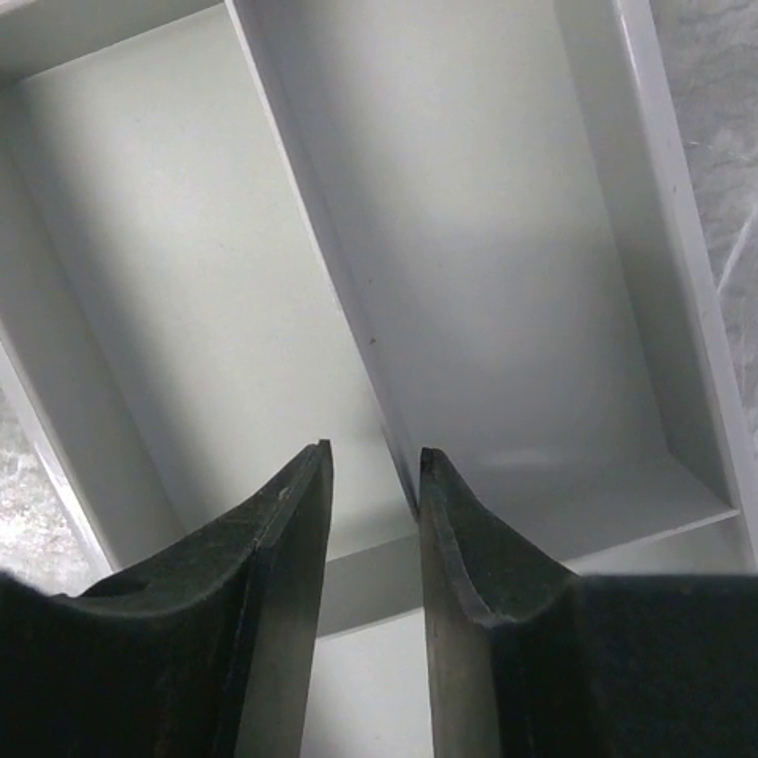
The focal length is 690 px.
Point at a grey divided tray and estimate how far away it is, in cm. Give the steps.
Location: (308, 220)
Opposite edges: (17, 413), (705, 254)
Span in the image = √((705 - 17)² + (413 - 254)²) = 706 px
Physical span ≈ 14.4 cm
Distance from the camera = focal length × physical span / span in the image = 690 × 14.4 / 706 = 14.1 cm
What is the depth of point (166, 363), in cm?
17.2
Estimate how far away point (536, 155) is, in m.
0.160
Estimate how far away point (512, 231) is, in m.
0.164
